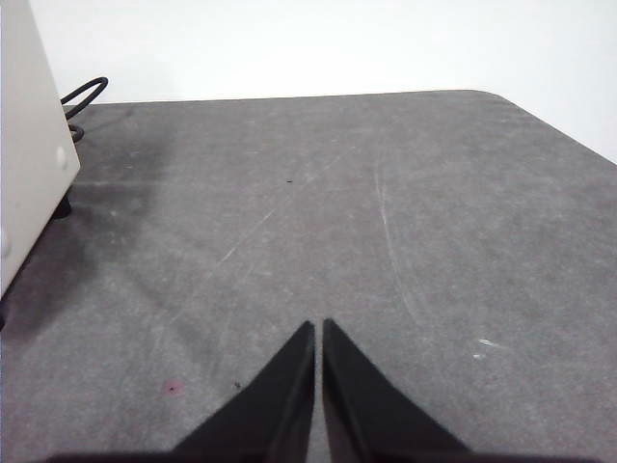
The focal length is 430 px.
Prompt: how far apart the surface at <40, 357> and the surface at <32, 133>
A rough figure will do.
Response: roughly 16 cm

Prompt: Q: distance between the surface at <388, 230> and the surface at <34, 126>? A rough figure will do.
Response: roughly 28 cm

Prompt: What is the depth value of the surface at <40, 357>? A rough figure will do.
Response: roughly 26 cm

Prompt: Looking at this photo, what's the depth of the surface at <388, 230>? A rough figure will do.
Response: roughly 38 cm

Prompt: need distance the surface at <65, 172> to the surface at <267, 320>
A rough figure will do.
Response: roughly 22 cm

